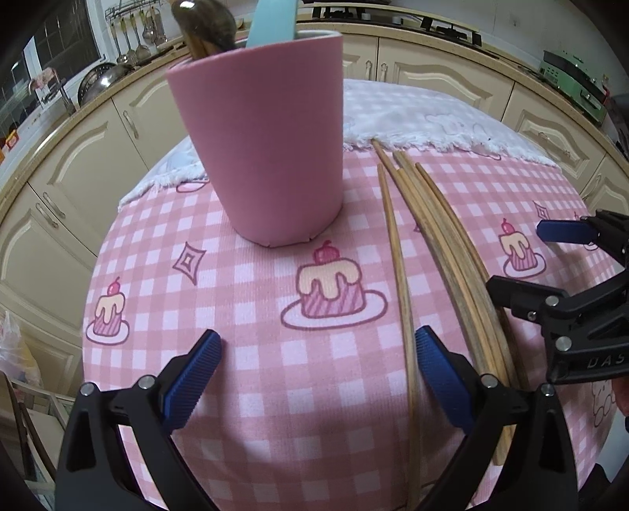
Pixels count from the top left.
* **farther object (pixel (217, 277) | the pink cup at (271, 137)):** Pixel (217, 277)
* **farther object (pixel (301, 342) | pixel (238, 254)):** Pixel (238, 254)
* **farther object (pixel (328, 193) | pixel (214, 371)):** Pixel (328, 193)
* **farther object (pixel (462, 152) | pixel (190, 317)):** Pixel (462, 152)
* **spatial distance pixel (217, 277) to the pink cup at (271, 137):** 0.09 m
